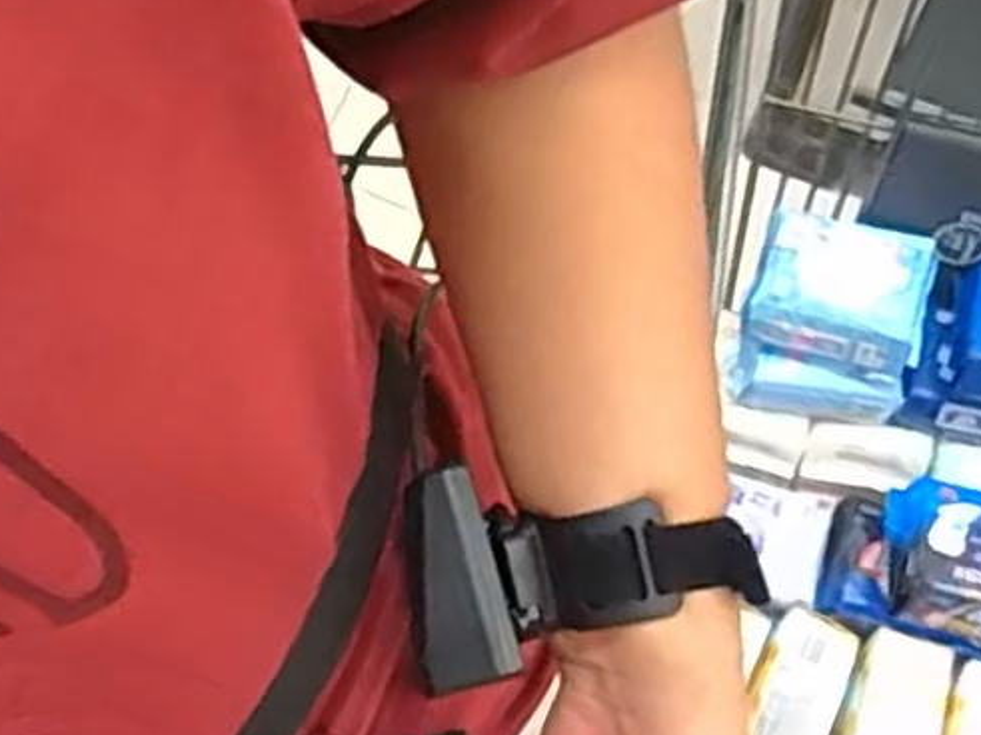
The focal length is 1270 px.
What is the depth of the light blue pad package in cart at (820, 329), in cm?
94.0
